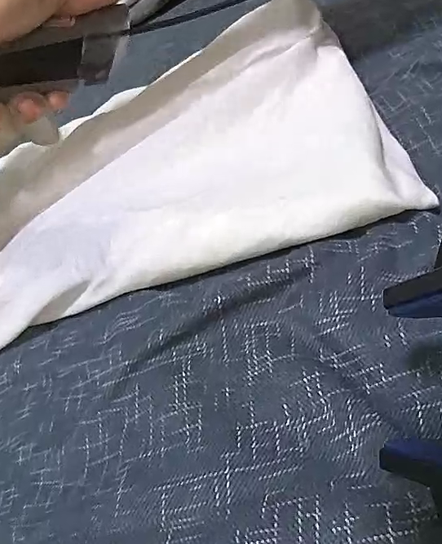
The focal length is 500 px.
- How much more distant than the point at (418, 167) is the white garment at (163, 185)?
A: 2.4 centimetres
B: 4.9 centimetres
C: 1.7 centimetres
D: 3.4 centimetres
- B
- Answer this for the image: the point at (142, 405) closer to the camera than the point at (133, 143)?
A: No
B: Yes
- B
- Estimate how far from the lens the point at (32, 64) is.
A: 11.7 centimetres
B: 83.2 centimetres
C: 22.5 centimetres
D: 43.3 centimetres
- C
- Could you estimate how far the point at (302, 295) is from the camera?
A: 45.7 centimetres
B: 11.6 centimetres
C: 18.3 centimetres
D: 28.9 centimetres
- C
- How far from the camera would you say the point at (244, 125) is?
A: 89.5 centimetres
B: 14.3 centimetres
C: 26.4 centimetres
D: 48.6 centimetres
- C
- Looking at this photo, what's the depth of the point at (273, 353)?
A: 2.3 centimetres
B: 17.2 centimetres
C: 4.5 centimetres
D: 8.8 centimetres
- B
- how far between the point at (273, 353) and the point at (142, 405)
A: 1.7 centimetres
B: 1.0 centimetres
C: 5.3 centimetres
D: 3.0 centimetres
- C
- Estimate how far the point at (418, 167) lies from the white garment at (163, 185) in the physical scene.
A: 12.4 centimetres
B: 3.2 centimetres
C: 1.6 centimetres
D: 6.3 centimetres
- A
